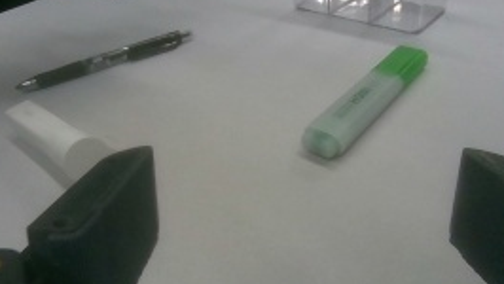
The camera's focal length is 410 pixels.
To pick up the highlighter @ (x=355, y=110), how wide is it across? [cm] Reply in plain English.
A gripper closing on the highlighter @ (x=355, y=110) needs an opening of about 2.3 cm.
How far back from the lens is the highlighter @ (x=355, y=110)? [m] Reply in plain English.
From where the picture was taken, the highlighter @ (x=355, y=110) is about 0.237 m away.
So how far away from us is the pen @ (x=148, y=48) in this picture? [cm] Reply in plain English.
Measured from the camera, the pen @ (x=148, y=48) is 35.6 cm away.
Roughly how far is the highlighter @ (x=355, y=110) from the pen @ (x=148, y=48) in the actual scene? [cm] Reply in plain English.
The segment joining the highlighter @ (x=355, y=110) and the pen @ (x=148, y=48) has a length of 20.4 cm.
